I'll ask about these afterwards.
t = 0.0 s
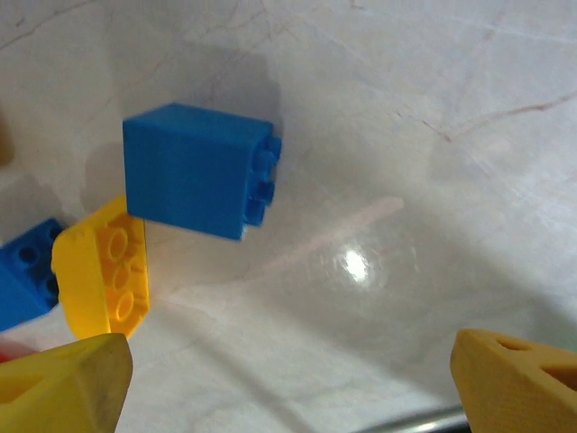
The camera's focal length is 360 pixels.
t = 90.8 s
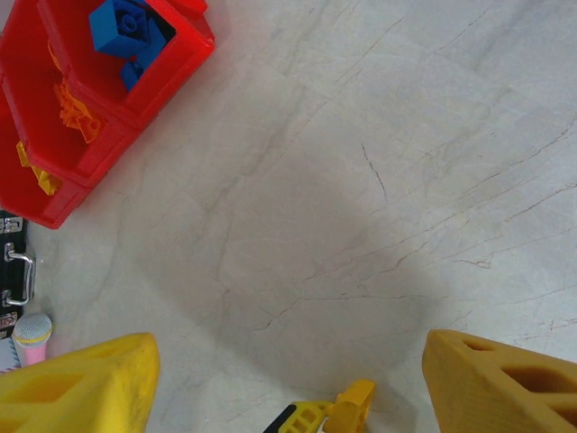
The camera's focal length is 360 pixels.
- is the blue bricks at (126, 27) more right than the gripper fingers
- no
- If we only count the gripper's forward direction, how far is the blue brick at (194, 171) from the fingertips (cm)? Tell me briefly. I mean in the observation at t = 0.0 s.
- 3.1 centimeters from the fingertips.
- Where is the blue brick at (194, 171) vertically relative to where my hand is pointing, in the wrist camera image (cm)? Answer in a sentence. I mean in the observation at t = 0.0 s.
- You need 3.9 centimeters up.
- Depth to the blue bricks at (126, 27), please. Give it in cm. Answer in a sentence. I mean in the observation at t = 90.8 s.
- The blue bricks at (126, 27) sit about 31.1 centimeters away.
